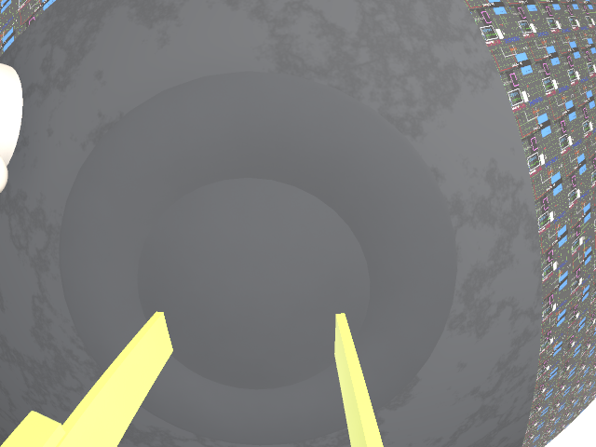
| viewer distance to the spot at pixel (425, 87) | 14cm. |
| viewer distance to the spot at pixel (507, 22) | 97cm. |
| viewer distance to the spot at pixel (37, 147) | 13cm. |
| viewer distance to the spot at pixel (231, 32) | 13cm. |
